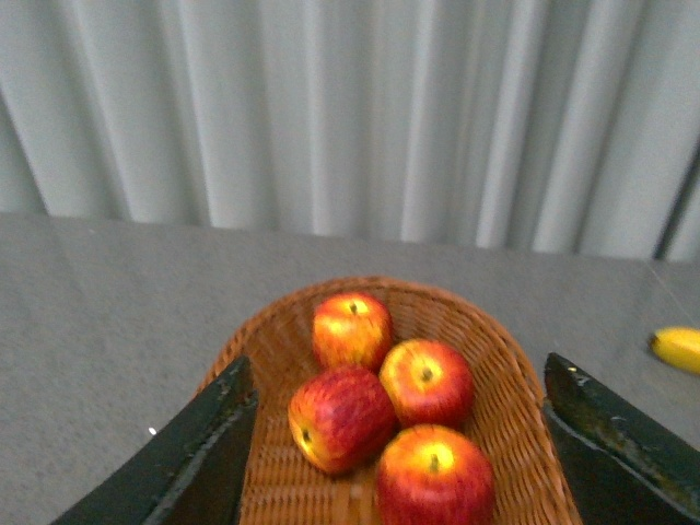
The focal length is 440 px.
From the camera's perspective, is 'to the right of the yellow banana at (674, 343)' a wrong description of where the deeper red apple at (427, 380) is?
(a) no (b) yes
(b)

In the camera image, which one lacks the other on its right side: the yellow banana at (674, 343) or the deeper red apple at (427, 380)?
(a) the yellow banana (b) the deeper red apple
(a)

